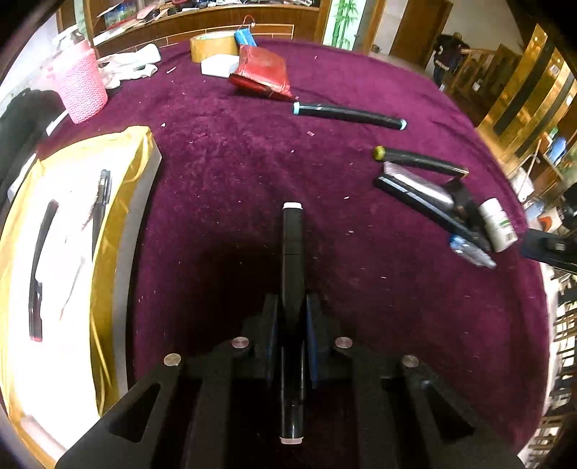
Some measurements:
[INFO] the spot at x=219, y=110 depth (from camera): 0.21 meters.
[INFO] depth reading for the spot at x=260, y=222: 0.16 meters.
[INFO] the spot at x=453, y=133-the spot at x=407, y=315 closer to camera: The spot at x=407, y=315.
